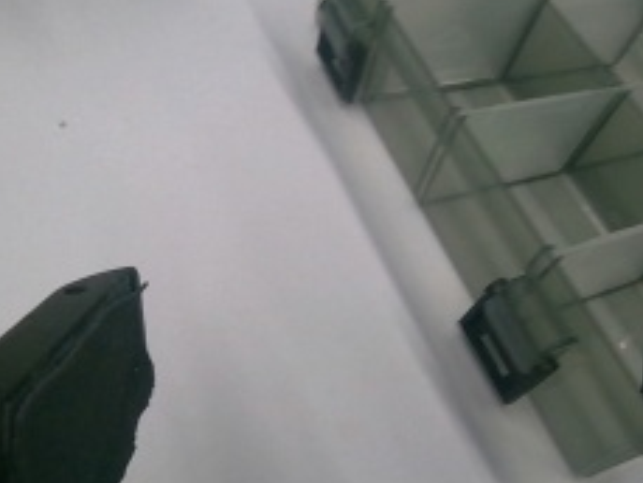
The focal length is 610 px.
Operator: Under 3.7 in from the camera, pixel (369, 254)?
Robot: No.
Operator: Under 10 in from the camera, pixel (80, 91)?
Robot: Yes.
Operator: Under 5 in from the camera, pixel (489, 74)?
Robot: No.
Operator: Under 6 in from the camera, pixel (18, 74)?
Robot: No.
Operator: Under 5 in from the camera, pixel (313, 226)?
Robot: No.
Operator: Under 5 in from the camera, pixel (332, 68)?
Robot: No.
